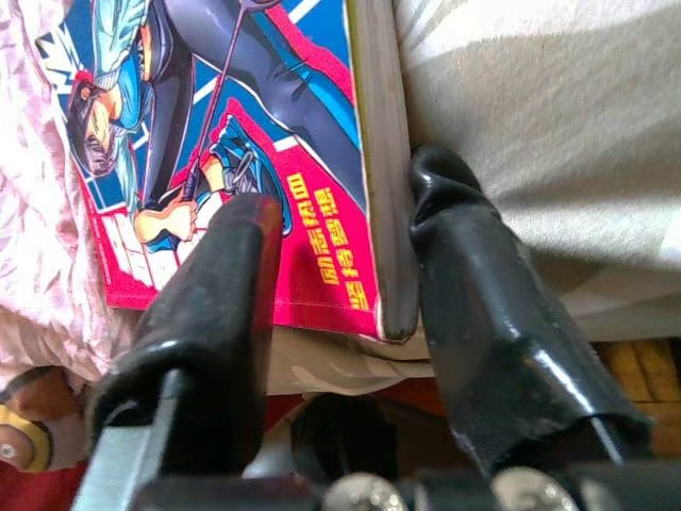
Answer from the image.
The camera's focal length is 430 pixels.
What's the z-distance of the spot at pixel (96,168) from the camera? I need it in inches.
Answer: Around 7.6 inches.
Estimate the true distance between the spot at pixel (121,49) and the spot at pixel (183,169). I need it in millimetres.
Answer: Around 53 millimetres.
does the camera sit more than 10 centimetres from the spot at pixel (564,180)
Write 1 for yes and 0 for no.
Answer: 0
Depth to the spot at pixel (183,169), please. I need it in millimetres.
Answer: Around 142 millimetres.
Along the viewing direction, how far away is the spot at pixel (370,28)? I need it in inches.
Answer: Around 3.4 inches.
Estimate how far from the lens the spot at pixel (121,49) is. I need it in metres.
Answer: Around 0.152 metres.
